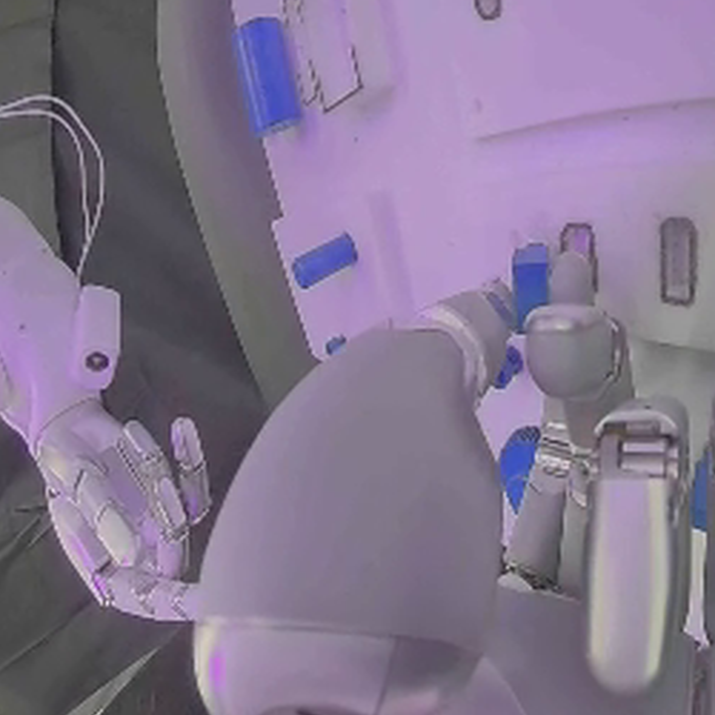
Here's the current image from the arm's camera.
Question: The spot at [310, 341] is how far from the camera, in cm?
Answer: 35.4 cm

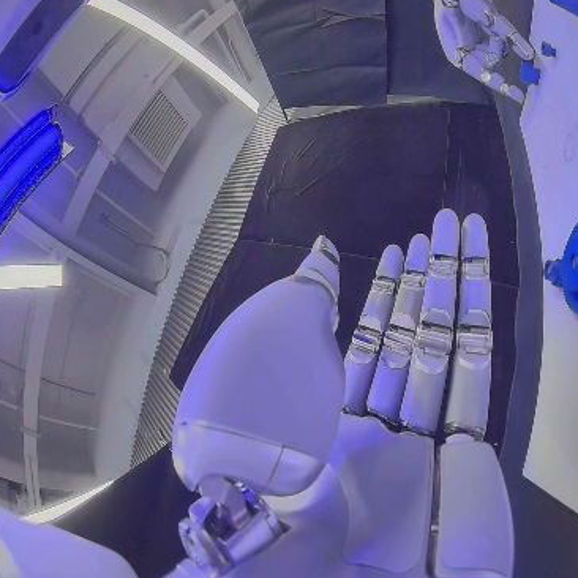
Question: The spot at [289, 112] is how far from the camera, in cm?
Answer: 142.8 cm

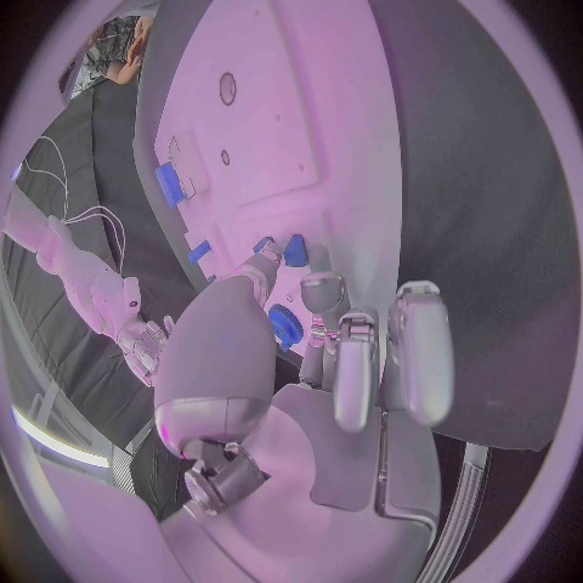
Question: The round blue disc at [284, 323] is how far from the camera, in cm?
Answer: 21.9 cm

